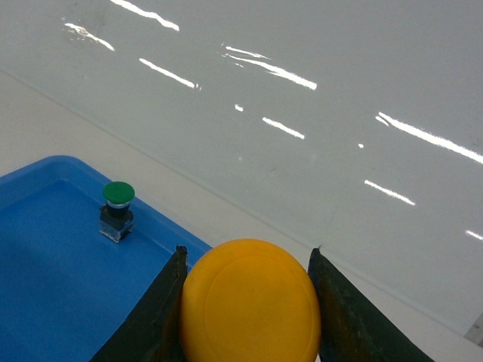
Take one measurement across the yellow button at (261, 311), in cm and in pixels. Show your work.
Actual size ≈ 3.4 cm
Edges: (181, 311), (319, 311)
Size in pixels = 319 - 181 = 138 px
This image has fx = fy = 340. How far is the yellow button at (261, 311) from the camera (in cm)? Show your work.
Depth = focal length × actual size / size in pixels = 340 × 3.4 / 138 = 8.4 cm
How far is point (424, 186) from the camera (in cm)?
48.9
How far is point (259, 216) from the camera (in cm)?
57.2
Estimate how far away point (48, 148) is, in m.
0.571
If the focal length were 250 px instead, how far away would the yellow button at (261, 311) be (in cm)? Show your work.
Depth = focal length × actual size / size in pixels = 250 × 3.4 / 138 = 6.2 cm
